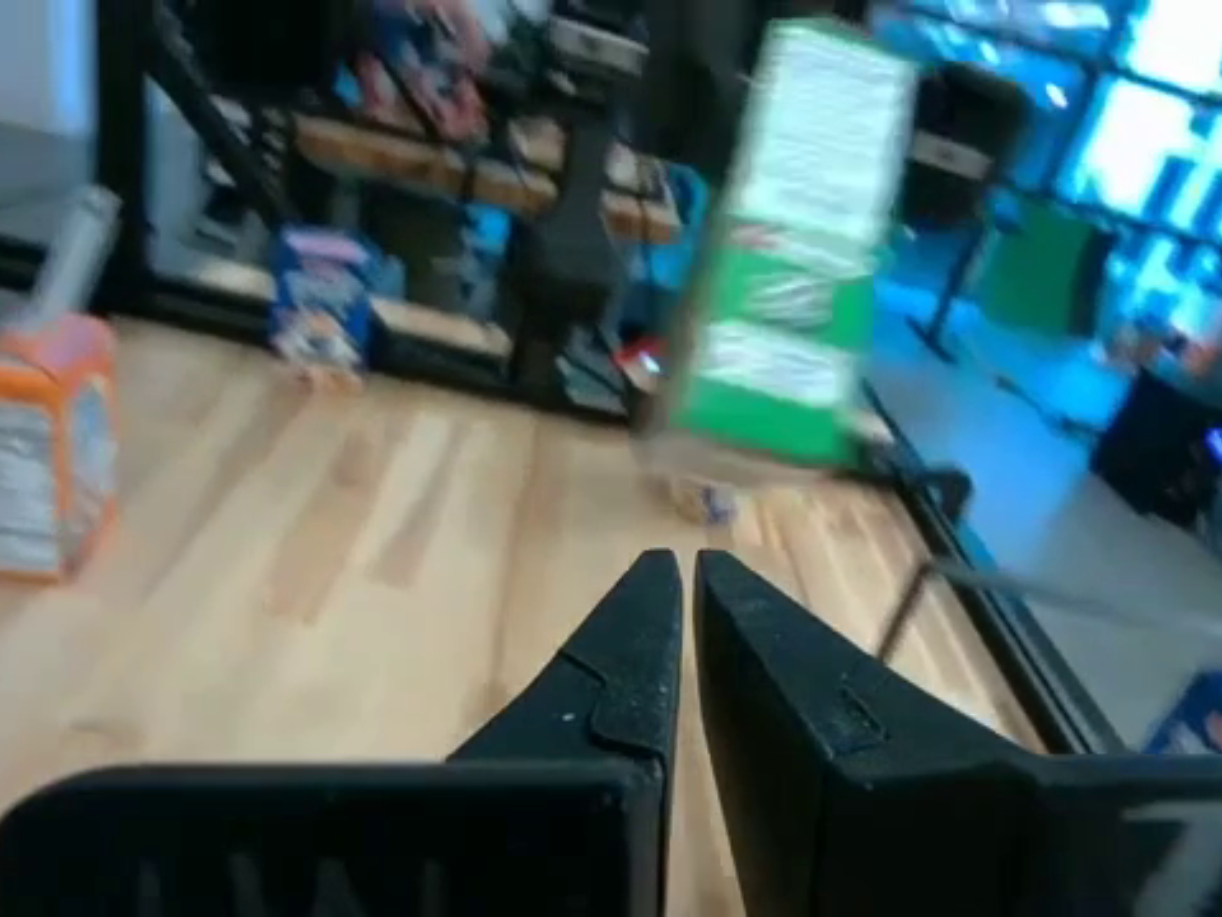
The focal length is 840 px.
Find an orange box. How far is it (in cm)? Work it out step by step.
Location: (31, 383)
Opposite edges: (31, 320), (39, 580)
Size in the image = sqrt((39 - 31)**2 + (580 - 320)**2) = 260 px
True size ~ 13.0 cm
Distance = focal length * true size / size in the image = 840 * 13.0 / 260 = 42.0 cm
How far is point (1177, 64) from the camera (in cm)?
371.6
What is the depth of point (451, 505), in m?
0.652
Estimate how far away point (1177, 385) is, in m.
3.529
